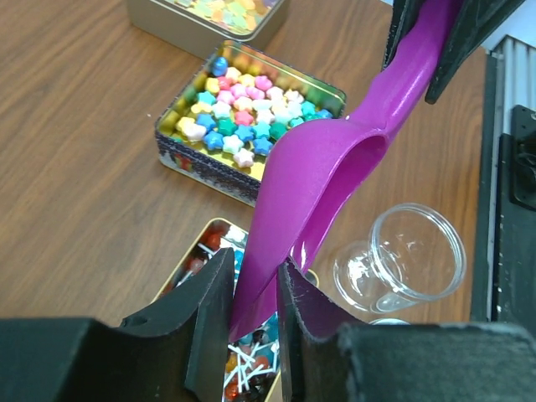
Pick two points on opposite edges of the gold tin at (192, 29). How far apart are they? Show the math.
True span ≈ 19.5 cm
Endpoints: (141, 29), (278, 29)
Span in the image = 278 - 141 = 137 px
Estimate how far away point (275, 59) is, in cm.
39.9
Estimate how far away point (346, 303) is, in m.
0.34
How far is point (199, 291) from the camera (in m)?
0.09
